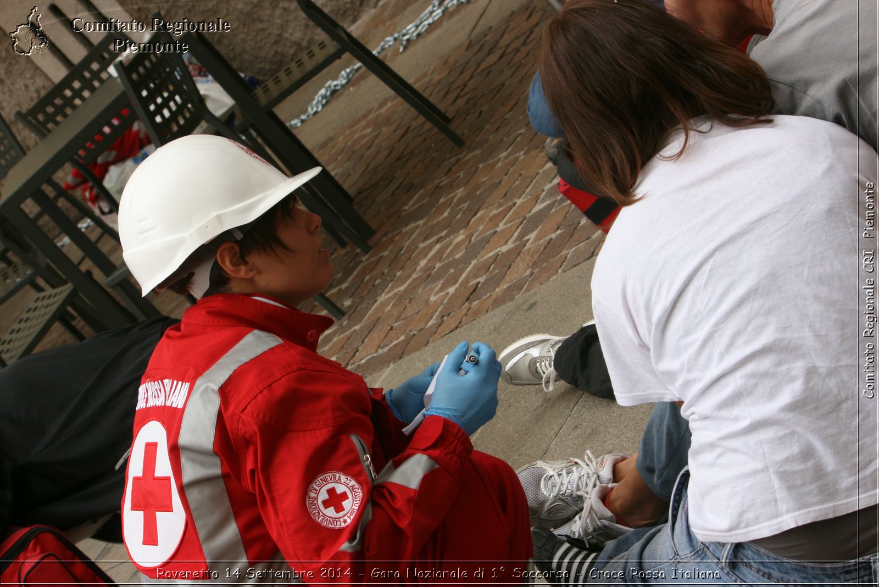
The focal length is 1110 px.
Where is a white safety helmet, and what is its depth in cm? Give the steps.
Location: (193, 205)
Edges: (122, 256), (261, 157)
Apparent span = √((261 − 122)² + (256 − 157)²) = 171 px
Actual span ≈ 26.2 cm
Distance from the camera = focal length × actual span / apparent span = 1110 × 26.2 / 171 = 170.1 cm
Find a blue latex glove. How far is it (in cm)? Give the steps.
Location: (467, 388)
Edges: (455, 422), (482, 343)
Apparent span = √((482 − 455)² + (422 − 343)²) = 83 px
Actual span ≈ 13.5 cm
Distance from the camera = focal length × actual span / apparent span = 1110 × 13.5 / 83 = 180.5 cm
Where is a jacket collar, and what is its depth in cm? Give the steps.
Location: (260, 316)
Edges: (188, 308), (329, 327)
Apparent span = √((329 − 188)² + (327 − 308)²) = 142 px
Actual span ≈ 21.0 cm
Distance from the camera = focal length × actual span / apparent span = 1110 × 21.0 / 142 = 164.2 cm
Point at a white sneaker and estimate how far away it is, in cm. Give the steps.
Location: (563, 486)
Edges: (528, 503), (625, 457)
Apparent span = √((625 − 528)² + (503 − 457)²) = 107 px
Actual span ≈ 19.3 cm
Distance from the camera = focal length × actual span / apparent span = 1110 × 19.3 / 107 = 200.2 cm
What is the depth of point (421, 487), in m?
1.55
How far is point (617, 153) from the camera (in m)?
1.49
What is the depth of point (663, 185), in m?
1.43
